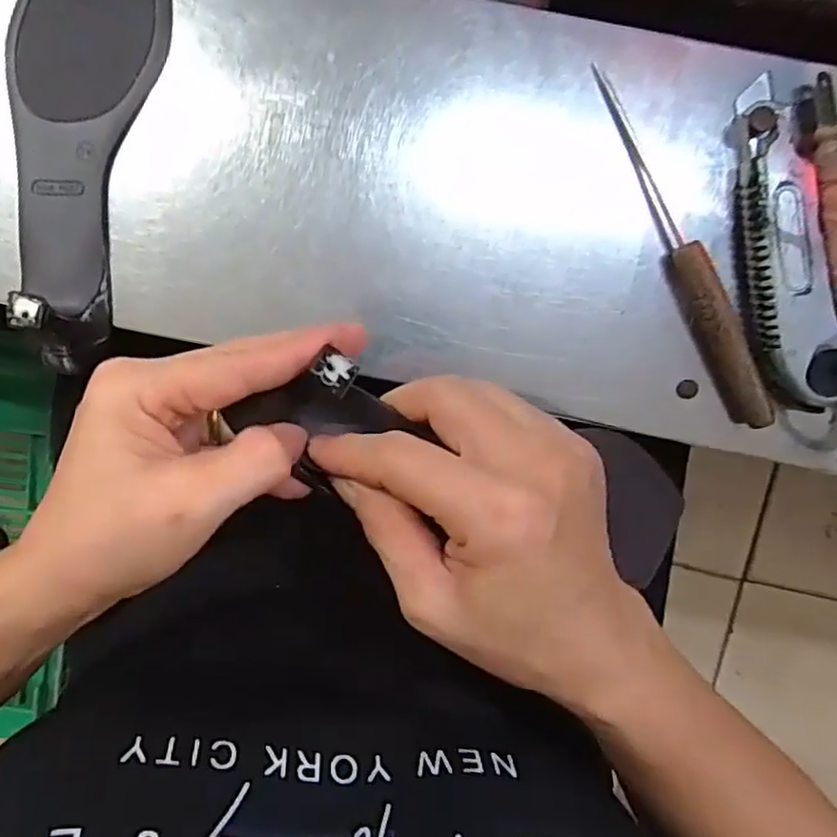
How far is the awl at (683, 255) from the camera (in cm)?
32.2
